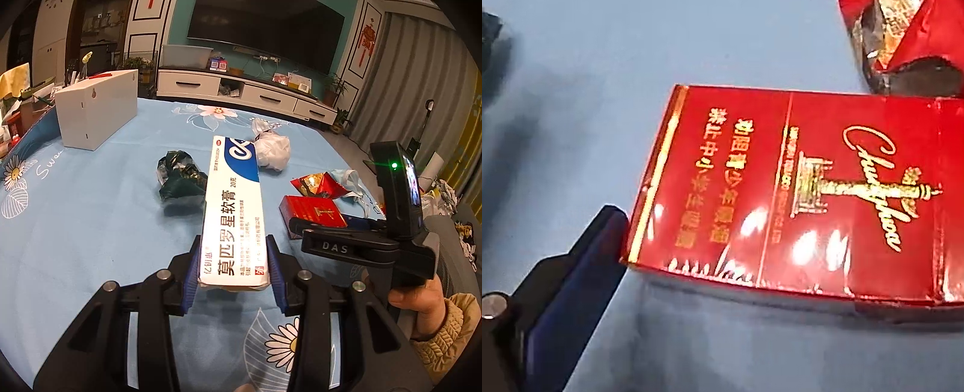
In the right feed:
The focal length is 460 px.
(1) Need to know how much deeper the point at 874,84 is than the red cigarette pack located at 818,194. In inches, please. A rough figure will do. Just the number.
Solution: 1
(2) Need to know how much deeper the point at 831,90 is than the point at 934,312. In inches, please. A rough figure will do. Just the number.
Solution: 2
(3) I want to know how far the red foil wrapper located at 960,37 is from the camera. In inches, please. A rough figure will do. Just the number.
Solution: 4
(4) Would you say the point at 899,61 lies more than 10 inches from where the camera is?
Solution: No
